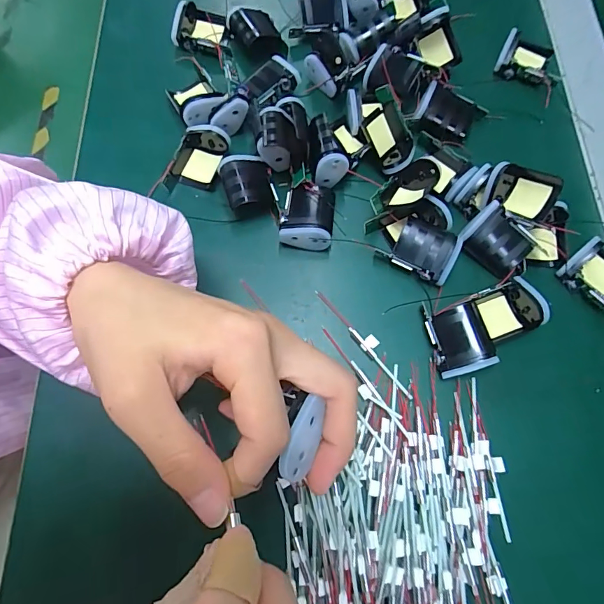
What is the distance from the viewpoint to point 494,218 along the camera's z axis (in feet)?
0.916

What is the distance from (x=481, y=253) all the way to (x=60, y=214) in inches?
9.90

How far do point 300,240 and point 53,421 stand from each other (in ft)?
0.642

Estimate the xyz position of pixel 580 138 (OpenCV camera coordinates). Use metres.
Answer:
(0.221, -0.129, 0.328)

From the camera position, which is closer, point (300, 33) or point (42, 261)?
point (42, 261)

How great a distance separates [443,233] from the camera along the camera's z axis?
284 mm

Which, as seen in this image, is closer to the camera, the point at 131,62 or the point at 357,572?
the point at 357,572

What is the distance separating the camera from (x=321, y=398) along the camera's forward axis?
18.0 centimetres

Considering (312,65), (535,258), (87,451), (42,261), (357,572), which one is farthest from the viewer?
(312,65)

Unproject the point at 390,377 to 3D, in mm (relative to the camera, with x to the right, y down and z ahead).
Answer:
(57, 49, 270)

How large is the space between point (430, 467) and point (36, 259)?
0.231 metres

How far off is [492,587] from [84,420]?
0.859 feet

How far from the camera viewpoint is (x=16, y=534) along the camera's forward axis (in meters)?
0.246

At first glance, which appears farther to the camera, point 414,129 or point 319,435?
point 414,129

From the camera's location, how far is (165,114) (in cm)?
36.9

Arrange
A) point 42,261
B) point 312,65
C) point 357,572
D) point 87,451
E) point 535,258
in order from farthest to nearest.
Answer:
point 312,65 → point 535,258 → point 87,451 → point 357,572 → point 42,261

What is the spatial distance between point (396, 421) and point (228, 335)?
0.145 metres

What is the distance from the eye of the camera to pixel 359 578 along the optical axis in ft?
0.734

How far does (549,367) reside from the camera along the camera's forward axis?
0.912ft

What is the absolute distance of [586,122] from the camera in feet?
1.088

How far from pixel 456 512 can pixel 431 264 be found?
15.2 centimetres

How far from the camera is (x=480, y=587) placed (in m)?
0.232

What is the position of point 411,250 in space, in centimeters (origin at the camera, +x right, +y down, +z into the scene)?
(7.4, -3.5, 28.2)
